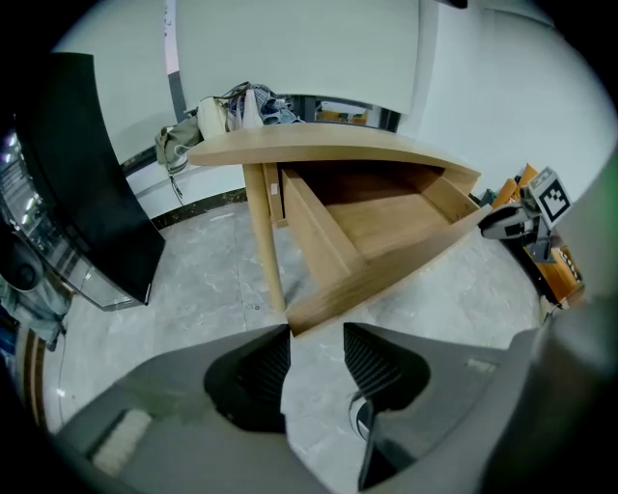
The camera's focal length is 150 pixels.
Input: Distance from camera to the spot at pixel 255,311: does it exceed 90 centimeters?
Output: No.
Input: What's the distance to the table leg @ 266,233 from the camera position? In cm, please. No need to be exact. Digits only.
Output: 27
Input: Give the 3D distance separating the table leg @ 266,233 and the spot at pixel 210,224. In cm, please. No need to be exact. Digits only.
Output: 68
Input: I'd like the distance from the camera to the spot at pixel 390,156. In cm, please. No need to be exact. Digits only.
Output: 15
